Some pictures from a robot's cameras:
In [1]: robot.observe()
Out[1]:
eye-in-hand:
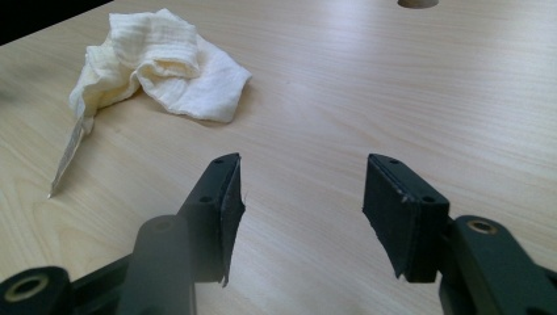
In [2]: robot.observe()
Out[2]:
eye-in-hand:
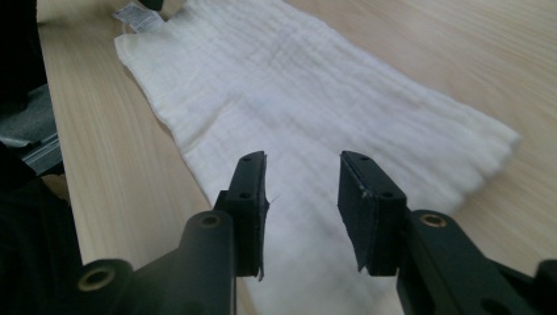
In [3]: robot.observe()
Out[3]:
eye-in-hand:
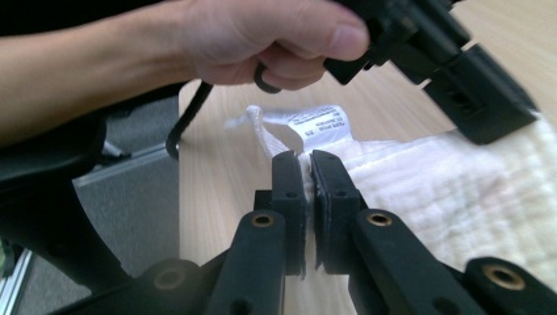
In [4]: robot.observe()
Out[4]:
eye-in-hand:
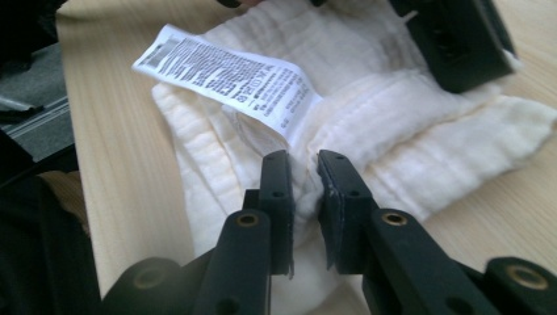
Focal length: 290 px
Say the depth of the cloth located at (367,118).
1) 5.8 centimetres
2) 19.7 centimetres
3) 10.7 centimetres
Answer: 3
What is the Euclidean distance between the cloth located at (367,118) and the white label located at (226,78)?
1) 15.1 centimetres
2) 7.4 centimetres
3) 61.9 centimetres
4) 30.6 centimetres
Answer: 2
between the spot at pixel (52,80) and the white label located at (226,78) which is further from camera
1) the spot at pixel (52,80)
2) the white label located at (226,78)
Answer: 1
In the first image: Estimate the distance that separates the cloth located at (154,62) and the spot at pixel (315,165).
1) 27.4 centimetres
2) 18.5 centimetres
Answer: 2
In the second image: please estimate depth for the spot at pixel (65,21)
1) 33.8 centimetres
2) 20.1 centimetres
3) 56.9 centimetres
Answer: 1
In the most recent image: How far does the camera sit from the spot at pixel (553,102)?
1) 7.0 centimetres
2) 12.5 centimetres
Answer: 2
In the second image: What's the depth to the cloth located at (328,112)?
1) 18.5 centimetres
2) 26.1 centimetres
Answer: 1
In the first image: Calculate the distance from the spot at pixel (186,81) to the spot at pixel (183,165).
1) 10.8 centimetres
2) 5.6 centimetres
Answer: 1
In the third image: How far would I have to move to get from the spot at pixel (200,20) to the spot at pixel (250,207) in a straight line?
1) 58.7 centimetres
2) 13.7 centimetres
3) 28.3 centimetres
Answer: 2
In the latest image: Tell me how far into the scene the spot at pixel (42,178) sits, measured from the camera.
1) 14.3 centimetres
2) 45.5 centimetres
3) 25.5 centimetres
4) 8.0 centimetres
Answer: 3
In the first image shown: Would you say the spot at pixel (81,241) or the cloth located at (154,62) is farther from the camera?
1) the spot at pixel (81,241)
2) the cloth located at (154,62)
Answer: 2
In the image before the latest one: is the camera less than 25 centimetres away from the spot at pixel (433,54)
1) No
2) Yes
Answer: 2
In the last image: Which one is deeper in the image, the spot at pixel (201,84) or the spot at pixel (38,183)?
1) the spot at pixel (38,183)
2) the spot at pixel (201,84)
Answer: 1
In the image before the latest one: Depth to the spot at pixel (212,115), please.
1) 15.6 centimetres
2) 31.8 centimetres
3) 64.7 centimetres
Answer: 2
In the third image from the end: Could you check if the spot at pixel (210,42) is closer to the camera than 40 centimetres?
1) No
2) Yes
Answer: 2
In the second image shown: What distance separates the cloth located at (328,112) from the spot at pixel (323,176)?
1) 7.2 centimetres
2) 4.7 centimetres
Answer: 2
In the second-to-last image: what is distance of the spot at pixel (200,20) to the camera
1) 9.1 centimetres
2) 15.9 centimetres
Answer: 2
